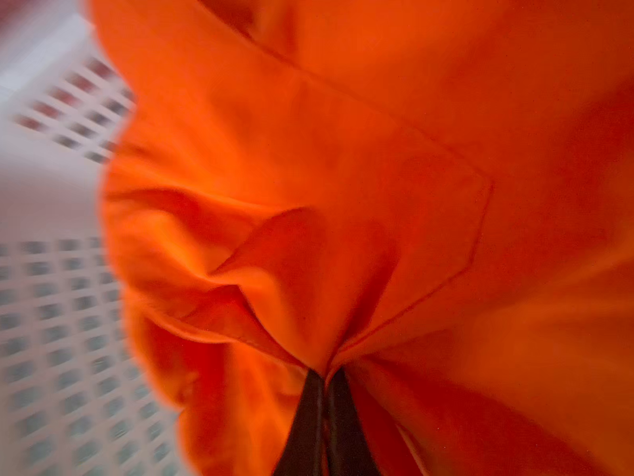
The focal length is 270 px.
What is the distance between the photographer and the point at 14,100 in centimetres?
10.7

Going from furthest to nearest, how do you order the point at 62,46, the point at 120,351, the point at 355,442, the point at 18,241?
the point at 120,351 → the point at 18,241 → the point at 62,46 → the point at 355,442

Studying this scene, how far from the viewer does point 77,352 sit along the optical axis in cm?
13.9

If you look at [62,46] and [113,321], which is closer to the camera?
[62,46]

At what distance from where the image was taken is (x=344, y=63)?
0.07m

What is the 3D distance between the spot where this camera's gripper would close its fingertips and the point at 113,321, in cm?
13.2

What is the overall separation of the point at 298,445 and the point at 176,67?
11.3cm

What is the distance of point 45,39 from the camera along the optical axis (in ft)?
0.32

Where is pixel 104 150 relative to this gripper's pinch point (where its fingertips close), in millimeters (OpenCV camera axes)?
(-108, -90, 40)

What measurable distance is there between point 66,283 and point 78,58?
0.339 feet

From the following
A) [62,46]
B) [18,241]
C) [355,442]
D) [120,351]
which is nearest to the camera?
[355,442]

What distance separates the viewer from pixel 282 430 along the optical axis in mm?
122

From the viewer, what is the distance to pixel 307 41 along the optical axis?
75mm

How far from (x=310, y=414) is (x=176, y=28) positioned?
11.8 cm

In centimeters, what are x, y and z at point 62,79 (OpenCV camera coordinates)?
(-10.0, -5.8, 10.4)

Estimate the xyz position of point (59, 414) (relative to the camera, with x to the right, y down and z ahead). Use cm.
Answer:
(-11.8, 7.6, 12.5)

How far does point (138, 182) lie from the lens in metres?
0.12

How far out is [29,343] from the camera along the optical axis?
0.12 m

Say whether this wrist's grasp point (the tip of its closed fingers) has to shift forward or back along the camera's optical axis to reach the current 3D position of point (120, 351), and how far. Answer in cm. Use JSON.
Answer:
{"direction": "forward", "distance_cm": 6.0}

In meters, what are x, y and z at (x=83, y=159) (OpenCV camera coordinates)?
(-0.119, -0.038, 0.136)

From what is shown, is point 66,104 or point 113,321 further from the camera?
point 113,321

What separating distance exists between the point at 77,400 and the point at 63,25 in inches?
6.01

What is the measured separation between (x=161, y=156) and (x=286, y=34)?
0.219ft

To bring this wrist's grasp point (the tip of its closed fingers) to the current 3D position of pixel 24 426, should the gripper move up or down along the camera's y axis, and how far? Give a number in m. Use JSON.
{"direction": "down", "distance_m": 0.025}

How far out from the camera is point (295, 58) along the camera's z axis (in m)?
0.08

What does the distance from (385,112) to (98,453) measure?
0.634 ft
